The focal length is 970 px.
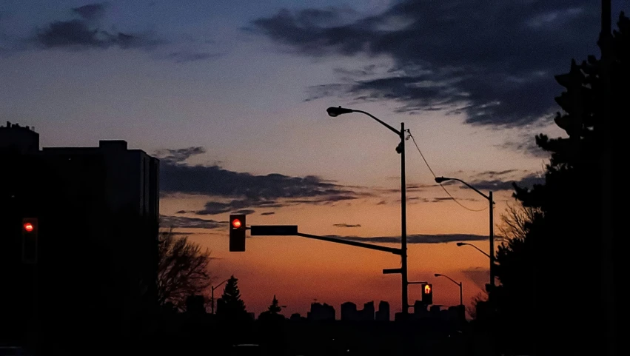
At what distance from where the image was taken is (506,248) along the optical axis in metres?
64.0

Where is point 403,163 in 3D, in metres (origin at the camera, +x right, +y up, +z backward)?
(3.19, 0.53, -34.97)

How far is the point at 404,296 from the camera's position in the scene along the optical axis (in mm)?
34188

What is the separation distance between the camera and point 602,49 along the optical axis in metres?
18.2

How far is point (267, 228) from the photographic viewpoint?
32688 mm

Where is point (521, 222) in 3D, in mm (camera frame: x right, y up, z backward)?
(14615, -3143, -68938)

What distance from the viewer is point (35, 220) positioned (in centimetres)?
3238

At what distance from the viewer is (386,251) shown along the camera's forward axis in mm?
34125

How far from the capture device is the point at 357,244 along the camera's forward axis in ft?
109

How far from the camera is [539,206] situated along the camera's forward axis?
40844 millimetres

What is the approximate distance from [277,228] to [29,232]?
8.31m

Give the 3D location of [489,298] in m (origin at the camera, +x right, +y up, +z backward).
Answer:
(11.21, -7.74, -62.50)

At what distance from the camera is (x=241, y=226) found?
31.6 metres

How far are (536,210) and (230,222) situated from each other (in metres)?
29.1
